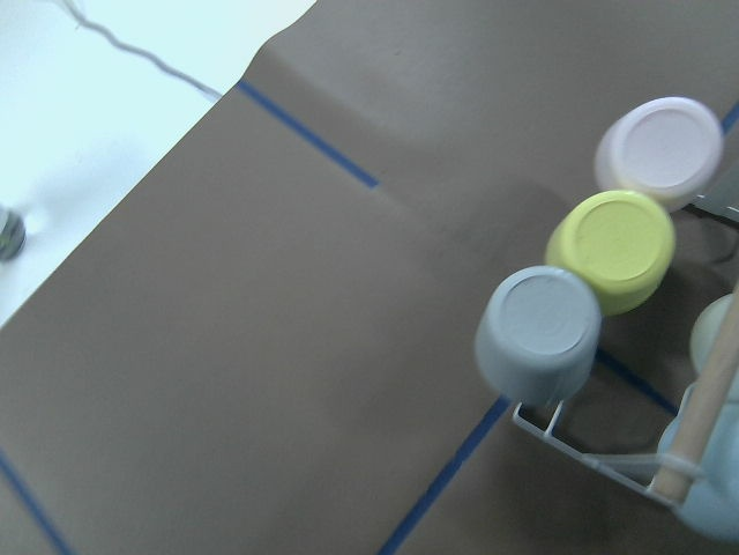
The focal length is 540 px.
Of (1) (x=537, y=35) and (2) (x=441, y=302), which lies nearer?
(2) (x=441, y=302)

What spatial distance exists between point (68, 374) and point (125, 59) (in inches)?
18.28

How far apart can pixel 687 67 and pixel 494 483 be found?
404mm

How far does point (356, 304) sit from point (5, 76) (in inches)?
26.13

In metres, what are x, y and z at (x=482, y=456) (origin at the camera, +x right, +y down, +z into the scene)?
(0.086, 0.135, 0.415)

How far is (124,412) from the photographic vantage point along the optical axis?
468 mm

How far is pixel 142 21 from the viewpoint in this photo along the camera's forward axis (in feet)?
2.460

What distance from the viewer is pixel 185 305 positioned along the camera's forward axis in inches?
19.34

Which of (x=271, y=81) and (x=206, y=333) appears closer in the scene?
(x=206, y=333)

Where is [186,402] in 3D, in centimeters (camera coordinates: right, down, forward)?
(-15.8, 10.5, 46.2)

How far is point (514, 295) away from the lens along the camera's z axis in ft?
0.960

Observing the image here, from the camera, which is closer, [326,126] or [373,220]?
[373,220]

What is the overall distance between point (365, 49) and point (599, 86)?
0.749 ft

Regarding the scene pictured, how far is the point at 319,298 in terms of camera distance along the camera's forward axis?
18.64 inches

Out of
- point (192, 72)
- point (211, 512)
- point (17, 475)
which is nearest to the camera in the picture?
point (211, 512)

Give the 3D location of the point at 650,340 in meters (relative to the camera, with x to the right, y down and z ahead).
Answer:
(0.220, 0.047, 0.422)

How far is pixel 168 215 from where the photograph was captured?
52.2 cm

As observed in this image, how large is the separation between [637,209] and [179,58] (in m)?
0.643

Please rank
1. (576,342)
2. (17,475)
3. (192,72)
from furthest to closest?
(192,72) → (17,475) → (576,342)

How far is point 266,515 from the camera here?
0.424 metres

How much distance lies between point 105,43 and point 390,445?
683 mm

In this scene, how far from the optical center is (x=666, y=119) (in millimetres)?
303

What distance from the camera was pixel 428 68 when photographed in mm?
525
